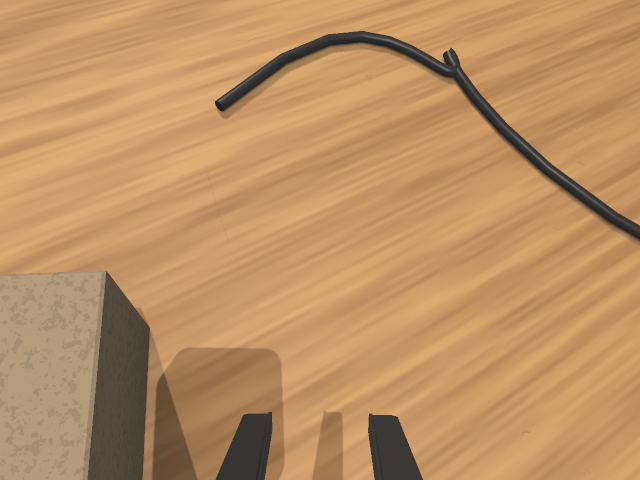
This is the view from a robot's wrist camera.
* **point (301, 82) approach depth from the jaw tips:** 15.3 centimetres
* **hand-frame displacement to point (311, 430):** 0.3 centimetres to the left, 4.2 centimetres down, 5.0 centimetres forward
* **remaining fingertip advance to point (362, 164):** 12.7 centimetres
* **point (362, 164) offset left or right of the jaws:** 1.8 centimetres to the right
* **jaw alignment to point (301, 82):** 1.0 centimetres to the left, 7.9 centimetres up
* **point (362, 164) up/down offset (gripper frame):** 4.2 centimetres up
